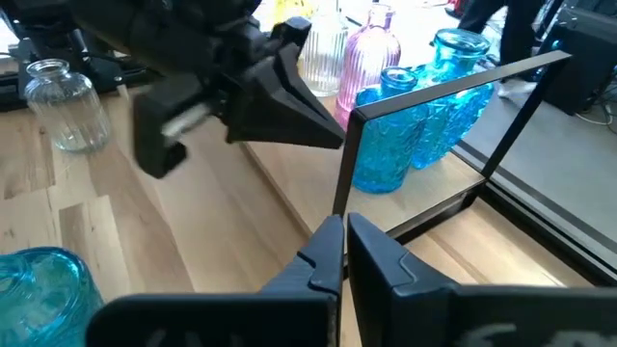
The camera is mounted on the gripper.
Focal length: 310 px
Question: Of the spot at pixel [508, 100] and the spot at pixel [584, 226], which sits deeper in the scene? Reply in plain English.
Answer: The spot at pixel [508, 100] is more distant.

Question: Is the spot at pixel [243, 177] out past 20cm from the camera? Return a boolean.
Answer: true

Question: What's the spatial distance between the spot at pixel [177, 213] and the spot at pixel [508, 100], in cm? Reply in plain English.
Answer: That's roughly 273.2cm.

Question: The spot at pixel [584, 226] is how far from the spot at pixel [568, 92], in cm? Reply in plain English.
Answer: Around 130.1cm, point to point.

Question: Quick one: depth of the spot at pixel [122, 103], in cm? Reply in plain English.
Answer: Looks like 45.7cm.

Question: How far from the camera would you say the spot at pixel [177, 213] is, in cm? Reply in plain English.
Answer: It's roughly 32.2cm from the lens.

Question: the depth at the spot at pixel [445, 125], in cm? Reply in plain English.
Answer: About 27.0cm.

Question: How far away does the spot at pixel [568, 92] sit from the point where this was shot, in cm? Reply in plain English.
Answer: The depth is 231.9cm.

